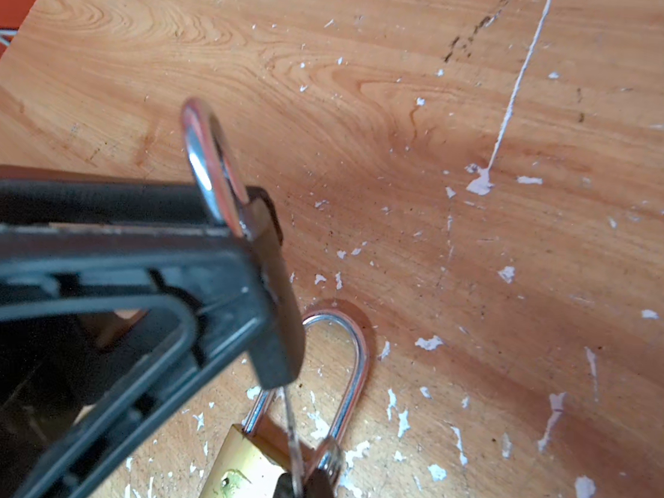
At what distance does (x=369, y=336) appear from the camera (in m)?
0.199

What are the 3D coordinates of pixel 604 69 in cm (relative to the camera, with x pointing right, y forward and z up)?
(12.5, 19.9, 7.7)

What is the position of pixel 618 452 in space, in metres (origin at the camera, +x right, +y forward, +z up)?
(0.103, 0.154, -0.069)

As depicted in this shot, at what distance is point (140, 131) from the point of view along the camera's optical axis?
0.315 meters

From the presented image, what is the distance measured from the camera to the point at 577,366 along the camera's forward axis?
166 millimetres

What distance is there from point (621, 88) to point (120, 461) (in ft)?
0.762

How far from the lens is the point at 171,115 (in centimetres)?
30.6

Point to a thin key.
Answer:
(292, 442)

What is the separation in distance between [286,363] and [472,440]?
127 millimetres

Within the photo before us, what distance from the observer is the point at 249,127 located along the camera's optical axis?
27.2 centimetres

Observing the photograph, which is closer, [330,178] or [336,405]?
[336,405]

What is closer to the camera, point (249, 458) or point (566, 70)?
point (249, 458)

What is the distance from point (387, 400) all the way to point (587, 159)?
0.440ft

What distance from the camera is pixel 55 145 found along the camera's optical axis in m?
0.354

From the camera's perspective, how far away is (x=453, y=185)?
8.18 inches

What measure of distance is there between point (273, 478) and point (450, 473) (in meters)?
0.076

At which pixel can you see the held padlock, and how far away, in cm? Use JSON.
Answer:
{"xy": [273, 292], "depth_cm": 6.7}

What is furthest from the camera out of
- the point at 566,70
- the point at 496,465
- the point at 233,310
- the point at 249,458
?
the point at 566,70

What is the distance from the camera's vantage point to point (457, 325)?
18.6 cm
